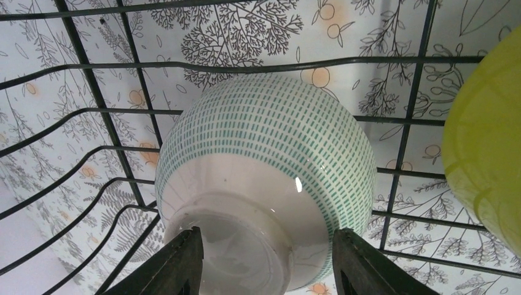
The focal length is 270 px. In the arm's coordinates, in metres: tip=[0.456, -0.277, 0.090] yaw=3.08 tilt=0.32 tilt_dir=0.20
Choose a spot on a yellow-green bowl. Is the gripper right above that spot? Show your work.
Yellow-green bowl: at (481, 132)
Where the gripper would land: (266, 243)
Error right in the image ≈ 0.064 m
Error up in the image ≈ 0.037 m
Image right, in the arm's axes = (cos(yaw), sin(yaw)) = (cos(3.08), sin(3.08)) = (-0.998, 0.062)
Image up, in the arm's axes = (-sin(yaw), cos(yaw)) = (-0.062, -0.998)
Move = error right × image right + error up × image up = 0.064 × (-0.998, 0.062) + 0.037 × (-0.062, -0.998) = (-0.066, -0.033) m
Target = tip + move = (0.456, -0.277) + (-0.066, -0.033) = (0.390, -0.310) m
Length of the move = √((-0.066)² + (-0.033)²) = 0.074 m
Lined up (within 0.02 m)? 0.074 ≥ 0.02, so no
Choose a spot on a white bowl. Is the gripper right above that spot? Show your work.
White bowl: at (266, 173)
Where the gripper would land: (266, 243)
Error right in the image ≈ -0.002 m
Error up in the image ≈ 0.024 m
Image right, in the arm's axes = (cos(yaw), sin(yaw)) = (cos(3.08), sin(3.08)) = (-0.998, 0.062)
Image up, in the arm's axes = (-sin(yaw), cos(yaw)) = (-0.062, -0.998)
Move = error right × image right + error up × image up = -0.002 × (-0.998, 0.062) + 0.024 × (-0.062, -0.998) = (0.001, -0.024) m
Target = tip + move = (0.456, -0.277) + (0.001, -0.024) = (0.457, -0.301) m
Length of the move = √(0.001² + (-0.024)²) = 0.024 m
Lined up (within 0.02 m)? 0.024 ≥ 0.02, so no
